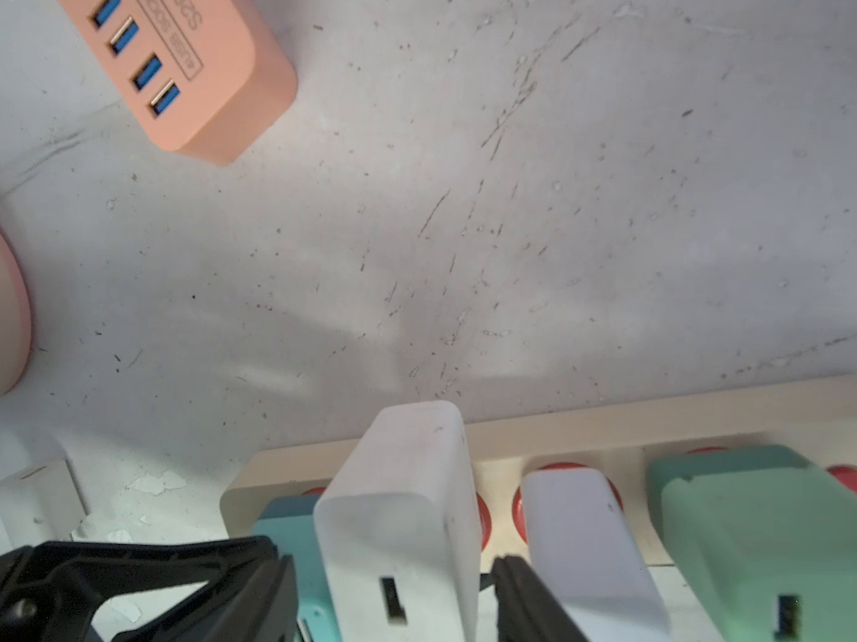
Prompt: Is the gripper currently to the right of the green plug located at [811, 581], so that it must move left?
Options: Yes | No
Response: No

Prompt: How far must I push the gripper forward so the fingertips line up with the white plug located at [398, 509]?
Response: 0.9 centimeters

